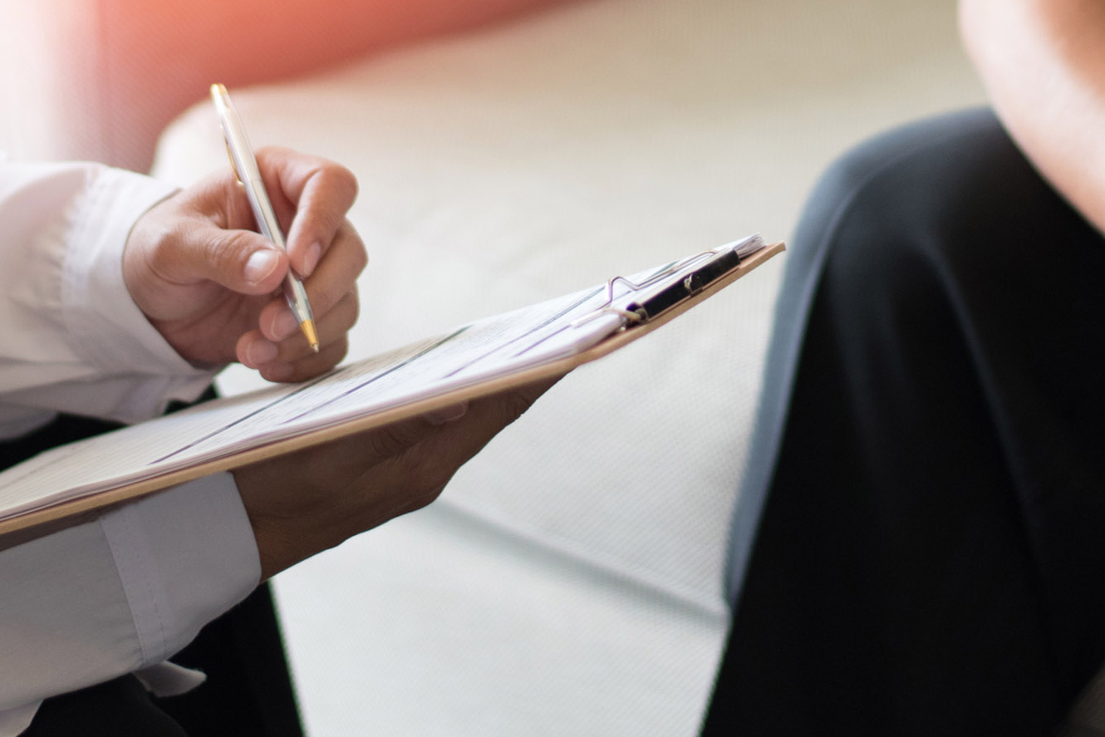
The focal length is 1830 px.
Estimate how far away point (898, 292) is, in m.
1.059
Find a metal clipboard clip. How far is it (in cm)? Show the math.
Pixel: (666, 292)
Edges: (572, 326), (738, 256)
Apparent size = √((738 - 572)² + (326 - 256)²) = 180 px
True size ≈ 7.3 cm
Depth = focal length × true size / apparent size = 1830 × 7.3 / 180 = 74.2 cm
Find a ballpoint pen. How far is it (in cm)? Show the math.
Pixel: (262, 203)
Edges: (214, 84), (316, 350)
Apparent size = √((316 - 214)² + (350 - 84)²) = 285 px
True size ≈ 14.0 cm
Depth = focal length × true size / apparent size = 1830 × 14.0 / 285 = 89.9 cm
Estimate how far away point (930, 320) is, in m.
1.064
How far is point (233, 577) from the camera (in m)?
0.845
